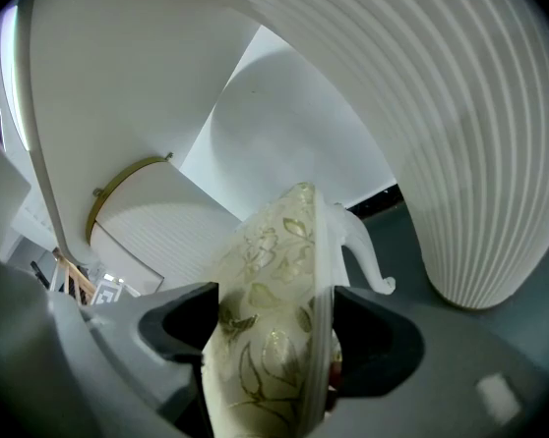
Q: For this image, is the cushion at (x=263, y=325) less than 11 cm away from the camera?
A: yes
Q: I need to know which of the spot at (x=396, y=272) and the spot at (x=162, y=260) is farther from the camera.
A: the spot at (x=396, y=272)
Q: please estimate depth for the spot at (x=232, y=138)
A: Roughly 51.3 cm from the viewpoint.
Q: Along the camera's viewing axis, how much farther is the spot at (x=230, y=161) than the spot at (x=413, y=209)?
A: 25.0 cm behind.
